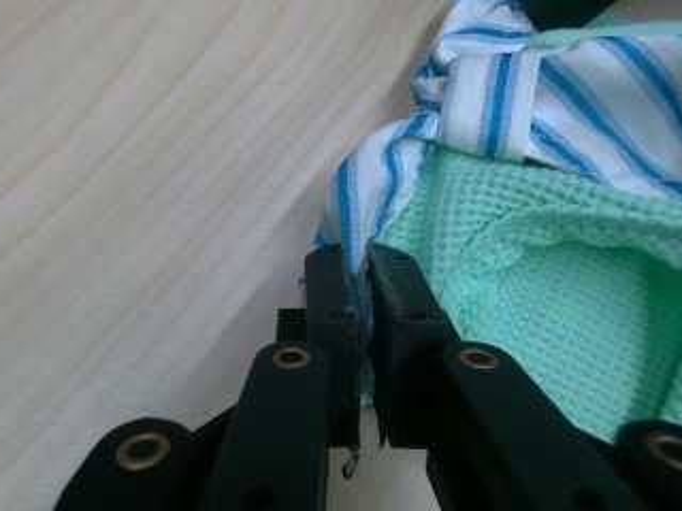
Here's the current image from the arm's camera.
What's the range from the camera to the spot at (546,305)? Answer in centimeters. Approx. 10.1 centimeters
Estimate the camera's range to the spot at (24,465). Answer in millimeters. Approx. 96 millimeters
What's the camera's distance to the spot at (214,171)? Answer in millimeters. Approx. 127 millimeters
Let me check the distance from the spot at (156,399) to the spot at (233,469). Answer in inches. Approx. 2.5 inches
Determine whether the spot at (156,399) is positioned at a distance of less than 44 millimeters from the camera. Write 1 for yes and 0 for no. 0
